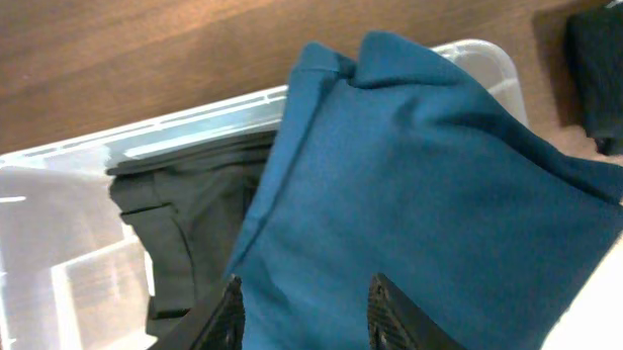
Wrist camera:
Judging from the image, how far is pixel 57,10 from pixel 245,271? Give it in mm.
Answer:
~405 mm.
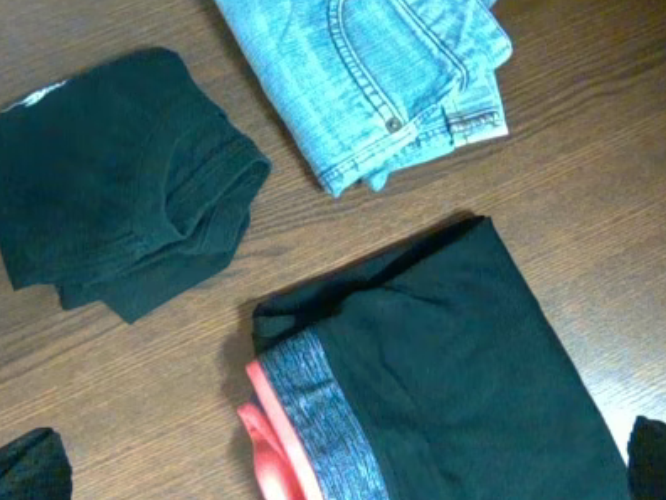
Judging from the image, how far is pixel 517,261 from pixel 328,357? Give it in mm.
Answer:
~149 mm.
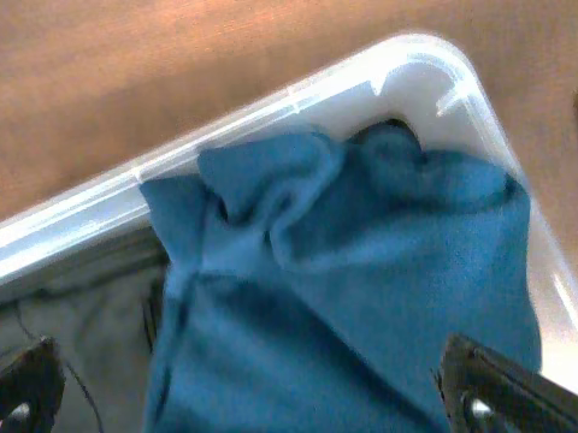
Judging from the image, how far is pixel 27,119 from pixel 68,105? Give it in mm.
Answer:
~41 mm.
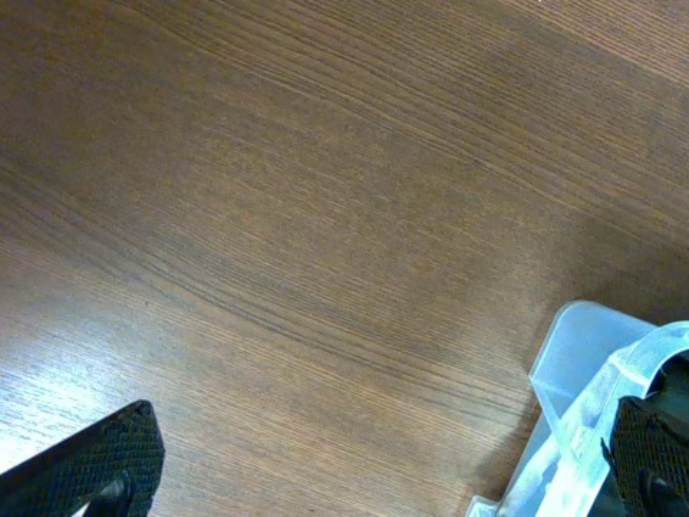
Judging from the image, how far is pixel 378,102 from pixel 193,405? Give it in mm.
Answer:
~257 mm.
